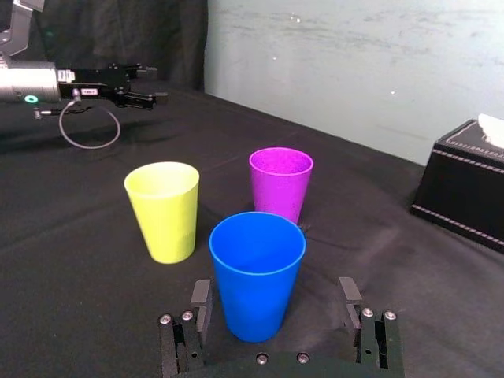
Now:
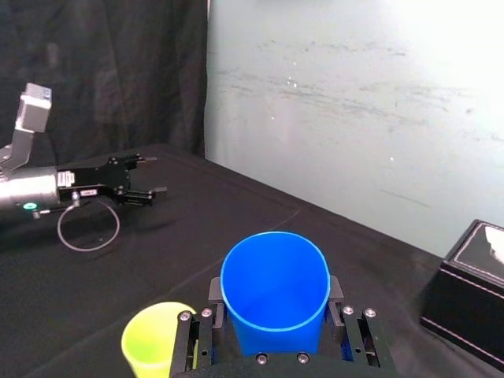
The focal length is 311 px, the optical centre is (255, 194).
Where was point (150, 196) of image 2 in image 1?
[150, 98]
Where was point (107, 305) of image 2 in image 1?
[109, 192]
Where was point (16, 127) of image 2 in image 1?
[15, 3]
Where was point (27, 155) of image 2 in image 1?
[26, 41]
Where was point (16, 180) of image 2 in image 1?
[16, 69]
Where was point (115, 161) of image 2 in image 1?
[115, 67]
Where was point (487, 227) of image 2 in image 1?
[481, 115]
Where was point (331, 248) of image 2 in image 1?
[327, 159]
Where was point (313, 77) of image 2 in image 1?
[316, 10]
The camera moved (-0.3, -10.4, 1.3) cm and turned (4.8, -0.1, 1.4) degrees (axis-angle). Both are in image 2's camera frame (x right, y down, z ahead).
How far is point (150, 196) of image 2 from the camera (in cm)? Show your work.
In image 1: (150, 98)
Lens distortion: small
Without the rotation = (150, 98) rotated by (-4.8, 0.1, -1.4) degrees = (151, 128)
Disparity in y = 128 − 196 = -68 px
Pixels from centre = 128 − 194 = -66 px
Depth = (focal length × move down − pixels from centre × move ahead) ÷ disparity = (311 × (-10.4) − (-66) × 1.3) ÷ (-68) = (-3234.4 − (-85.8)) ÷ (-68) = -3148.6 ÷ (-68) = 46.3 cm
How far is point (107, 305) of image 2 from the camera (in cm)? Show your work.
In image 1: (109, 192)
Lens distortion: small
Without the rotation = (109, 192) rotated by (-4.8, 0.1, -1.4) degrees = (109, 222)
Disparity in y = 222 − 305 = -83 px
Pixels from centre = 222 − 194 = 28 px
Depth = (focal length × move down − pixels from centre × move ahead) ÷ disparity = (311 × (-10.4) − 28 × 1.3) ÷ (-83) = (-3234.4 − 36.4) ÷ (-83) = -3270.8 ÷ (-83) = 39.4 cm
